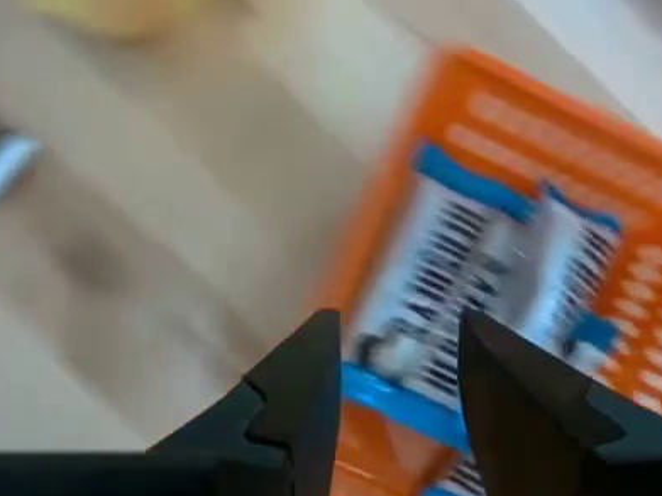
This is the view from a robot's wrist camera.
Relative to the camera, the blue-and-white candy at x=473, y=268 sits at a depth of 7.5 inches.
Looking at the point at x=461, y=109 and the point at x=58, y=70, the one further back is the point at x=58, y=70.
The point at x=65, y=236 is at a depth of 8.2 inches.
